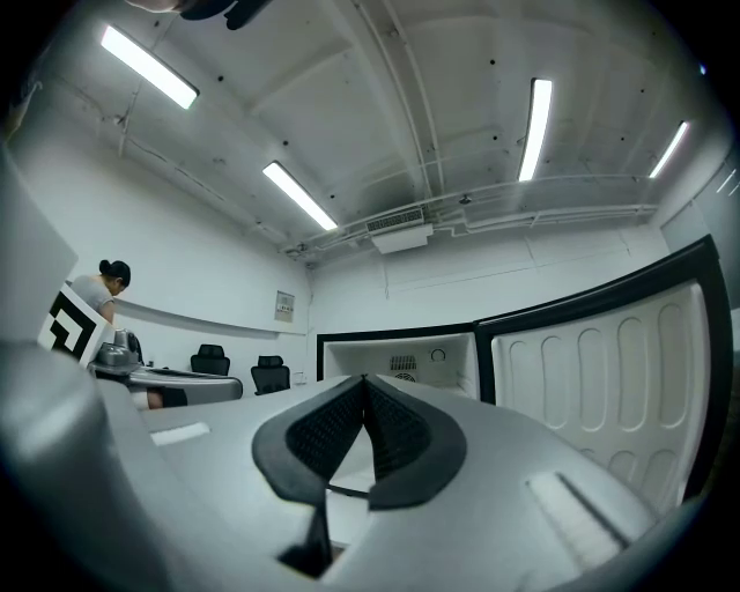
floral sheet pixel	no floral sheet in view
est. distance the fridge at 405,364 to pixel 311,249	3.3 m
